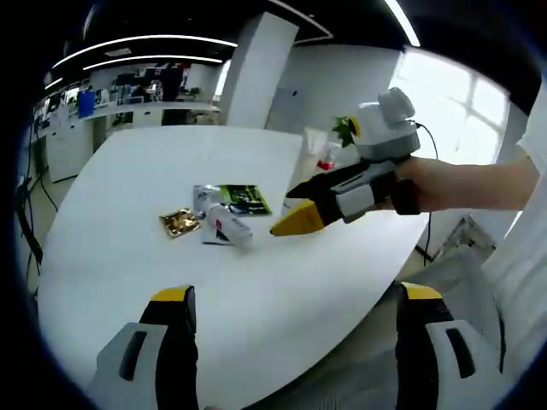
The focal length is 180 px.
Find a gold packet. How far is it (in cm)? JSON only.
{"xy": [179, 222], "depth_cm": 27.0}
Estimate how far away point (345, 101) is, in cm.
225.2
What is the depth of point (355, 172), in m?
0.220
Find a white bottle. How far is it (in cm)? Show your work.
Location: (220, 218)
Edges: (218, 230), (232, 213)
Size in pixels = sqrt((232 - 218)^2 + (230 - 213)^2) = 22 px
True size: about 3.5 cm
Distance from the camera = focal length * true size / size in pixels = 180 * 3.5 / 22 = 28.6 cm
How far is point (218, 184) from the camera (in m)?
0.412
